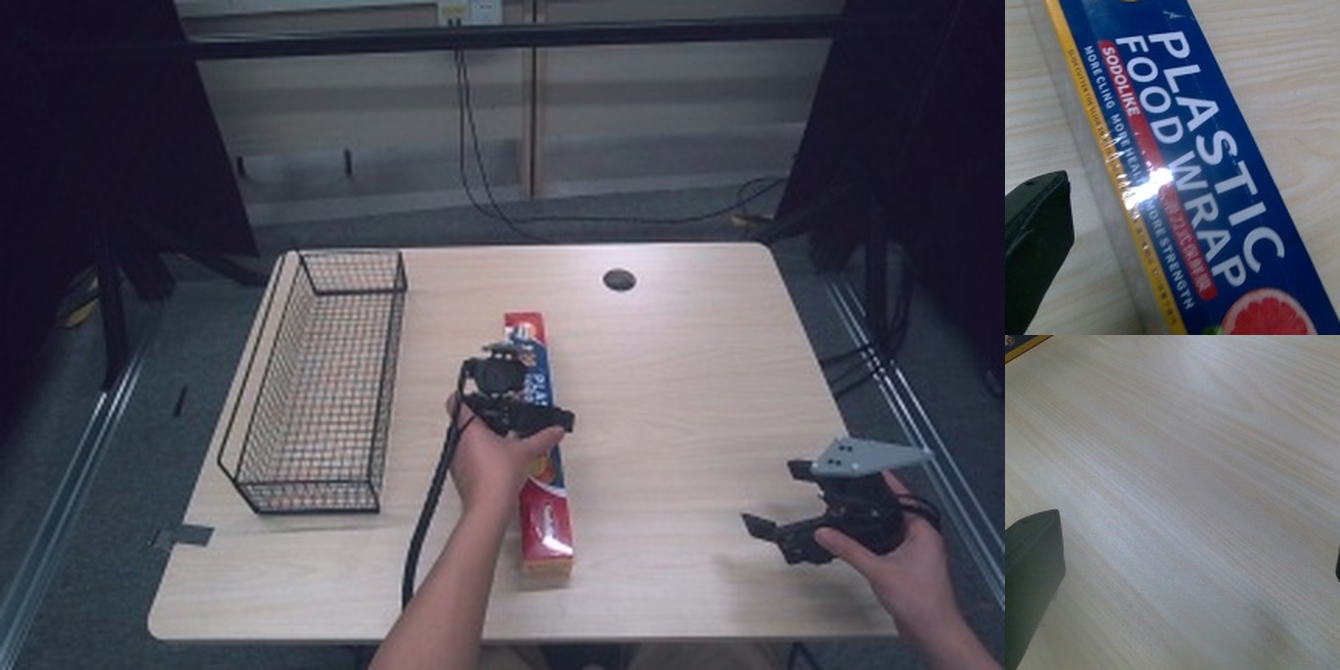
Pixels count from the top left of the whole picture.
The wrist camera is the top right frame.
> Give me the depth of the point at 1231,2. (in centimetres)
20.4 cm
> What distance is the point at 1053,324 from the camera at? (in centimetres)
13.2 cm
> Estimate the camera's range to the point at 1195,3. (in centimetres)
19.7 cm
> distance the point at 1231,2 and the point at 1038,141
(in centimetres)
14.1 cm
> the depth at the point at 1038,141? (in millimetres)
152 mm
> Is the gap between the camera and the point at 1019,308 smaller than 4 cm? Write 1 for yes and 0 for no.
0
